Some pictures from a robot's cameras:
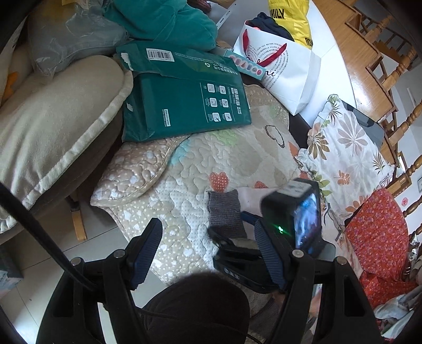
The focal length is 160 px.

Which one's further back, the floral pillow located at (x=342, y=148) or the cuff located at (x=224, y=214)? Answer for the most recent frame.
Of the floral pillow located at (x=342, y=148) and the cuff located at (x=224, y=214), the one farther from the camera is the floral pillow.
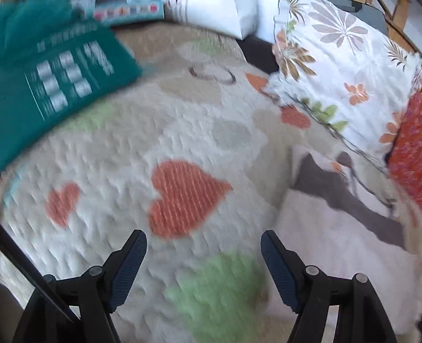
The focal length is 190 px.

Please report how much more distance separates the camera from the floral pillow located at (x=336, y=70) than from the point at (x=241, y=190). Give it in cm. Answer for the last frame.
Taking the point at (x=241, y=190) as the reference, the floral pillow located at (x=336, y=70) is farther away by 12.8 cm.
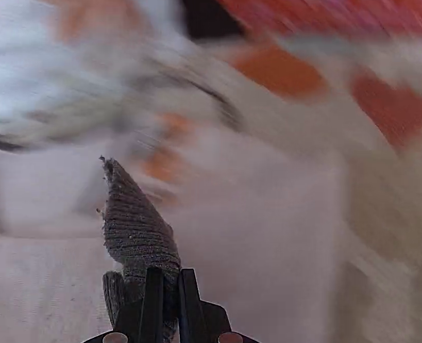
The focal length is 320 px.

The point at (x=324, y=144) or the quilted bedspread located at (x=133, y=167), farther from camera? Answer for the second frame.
Measured from the camera, the farther of the point at (x=324, y=144) and the quilted bedspread located at (x=133, y=167) is the point at (x=324, y=144).
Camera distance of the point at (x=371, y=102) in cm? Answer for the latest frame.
The camera sees the point at (x=371, y=102) at a depth of 25.1 cm.
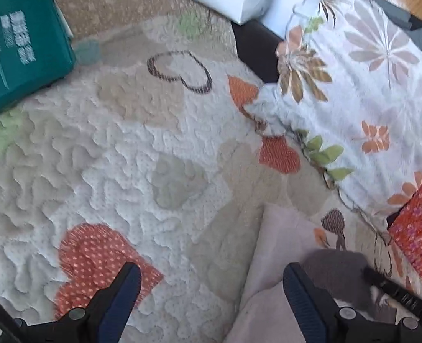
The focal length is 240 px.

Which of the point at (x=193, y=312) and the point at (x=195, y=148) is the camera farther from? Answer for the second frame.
Depth comparison of the point at (x=193, y=312) and the point at (x=195, y=148): the farther is the point at (x=195, y=148).
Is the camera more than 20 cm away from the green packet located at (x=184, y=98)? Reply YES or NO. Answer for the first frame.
YES.
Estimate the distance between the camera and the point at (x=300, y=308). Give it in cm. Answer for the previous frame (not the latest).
Relative to the camera, the point at (x=300, y=308) sits at a depth of 15.9 cm.
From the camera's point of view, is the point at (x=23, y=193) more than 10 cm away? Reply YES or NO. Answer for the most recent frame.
YES.
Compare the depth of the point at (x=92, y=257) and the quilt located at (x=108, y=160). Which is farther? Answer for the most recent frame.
Between the quilt located at (x=108, y=160) and the point at (x=92, y=257), the one that lies farther from the camera is the quilt located at (x=108, y=160).
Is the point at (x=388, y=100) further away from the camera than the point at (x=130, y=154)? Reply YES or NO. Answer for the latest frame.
YES.
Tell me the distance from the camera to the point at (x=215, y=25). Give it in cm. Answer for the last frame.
The point at (x=215, y=25) appears at a camera distance of 47.8 cm.
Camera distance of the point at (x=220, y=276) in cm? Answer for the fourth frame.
The point at (x=220, y=276) has a depth from the camera of 20.9 cm.
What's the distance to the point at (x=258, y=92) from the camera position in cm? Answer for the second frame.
The point at (x=258, y=92) has a depth from the camera of 37.5 cm.
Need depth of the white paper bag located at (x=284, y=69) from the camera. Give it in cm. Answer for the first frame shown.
Along the camera's viewing axis, the white paper bag located at (x=284, y=69) is 48.2 cm out.
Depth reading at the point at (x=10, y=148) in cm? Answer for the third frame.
The point at (x=10, y=148) has a depth from the camera of 26.5 cm.
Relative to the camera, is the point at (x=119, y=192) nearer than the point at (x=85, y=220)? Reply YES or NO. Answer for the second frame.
NO.
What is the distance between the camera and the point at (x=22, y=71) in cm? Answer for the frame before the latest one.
Seen from the camera, the point at (x=22, y=71) lies at a depth of 24.8 cm.
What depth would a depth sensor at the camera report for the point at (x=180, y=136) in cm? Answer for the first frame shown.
The distance from the camera to the point at (x=180, y=136) comes out to 28.5 cm.
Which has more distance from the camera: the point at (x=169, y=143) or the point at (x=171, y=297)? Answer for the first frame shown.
Of the point at (x=171, y=297) and the point at (x=169, y=143), the one sitting further away is the point at (x=169, y=143).
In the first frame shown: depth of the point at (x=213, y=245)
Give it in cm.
The camera is separated from the point at (x=213, y=245) by 23.4 cm.
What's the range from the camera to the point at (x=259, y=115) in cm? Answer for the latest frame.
The camera is separated from the point at (x=259, y=115) by 36.8 cm.
